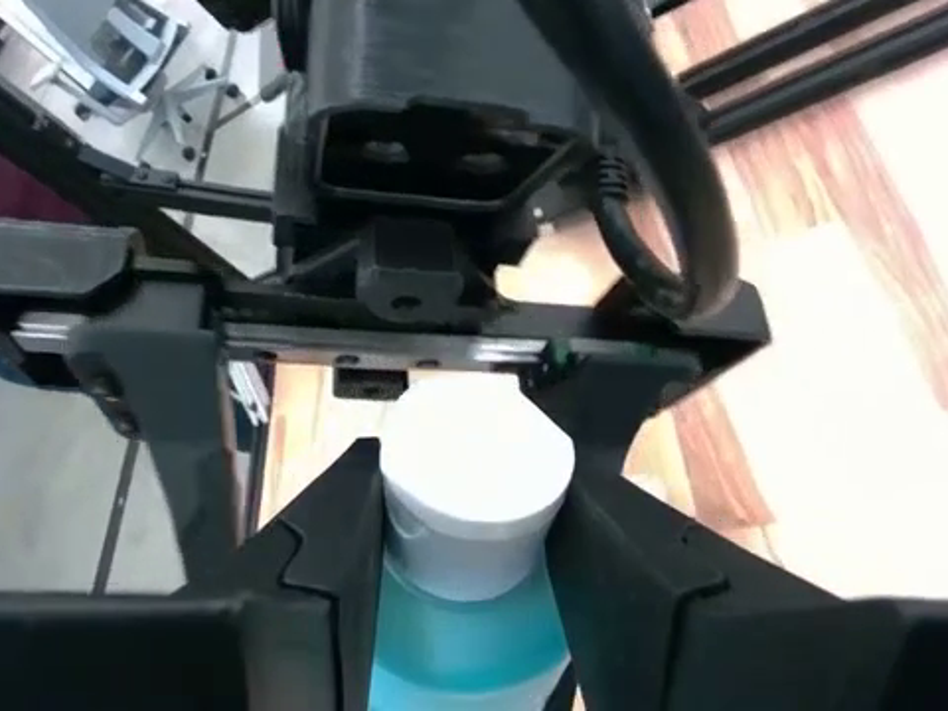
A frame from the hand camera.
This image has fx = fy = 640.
What is the distance between the camera and the white cap? I need it in inches. Just the number.
=> 3.5
I'm about to grab the white cap. How wide is it? I need it in inches. Just the number.
=> 1.0
